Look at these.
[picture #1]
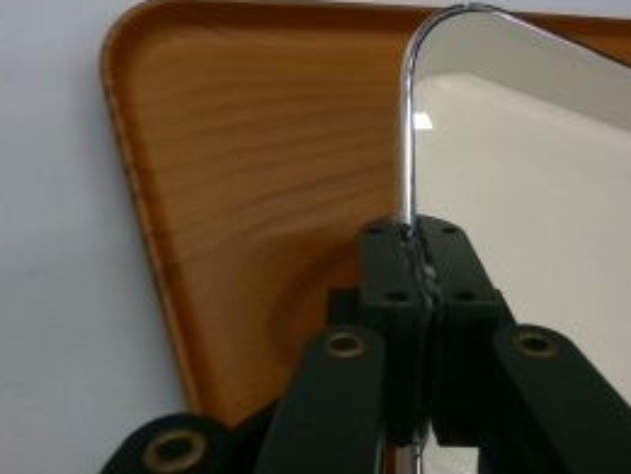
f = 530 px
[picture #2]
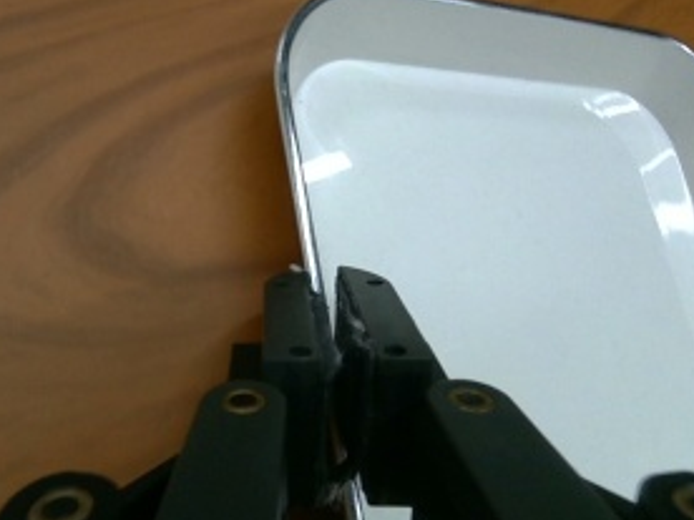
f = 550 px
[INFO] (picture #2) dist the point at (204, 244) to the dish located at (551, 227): 8.4 cm
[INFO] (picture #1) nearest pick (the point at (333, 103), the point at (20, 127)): The point at (20, 127)
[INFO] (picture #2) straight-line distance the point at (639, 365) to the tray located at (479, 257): 5.0 cm
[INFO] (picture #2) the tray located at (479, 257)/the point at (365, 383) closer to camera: The point at (365, 383)
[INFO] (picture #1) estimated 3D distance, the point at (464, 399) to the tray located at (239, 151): 11.1 cm
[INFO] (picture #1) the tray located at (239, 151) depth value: 16.5 cm
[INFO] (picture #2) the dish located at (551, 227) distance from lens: 13.8 cm
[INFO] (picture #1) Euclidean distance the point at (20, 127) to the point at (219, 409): 9.1 cm
